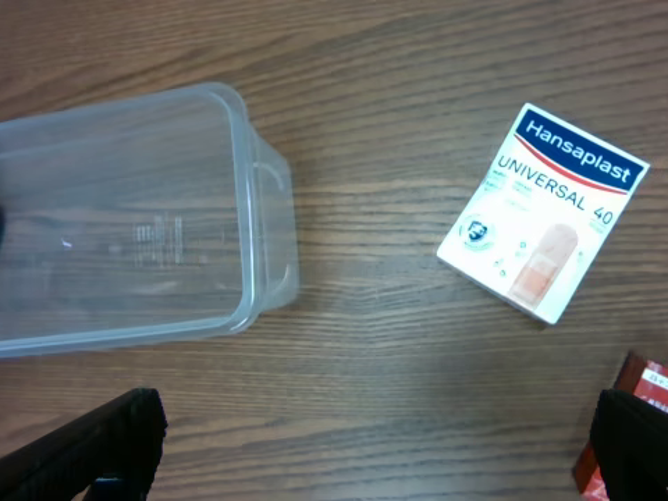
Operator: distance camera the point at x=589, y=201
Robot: 24.3 cm
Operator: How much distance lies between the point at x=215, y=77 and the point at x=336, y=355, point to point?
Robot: 23.2 cm
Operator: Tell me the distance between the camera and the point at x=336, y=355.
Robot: 31.6 cm
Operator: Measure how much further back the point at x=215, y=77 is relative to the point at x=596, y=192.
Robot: 11.6 cm
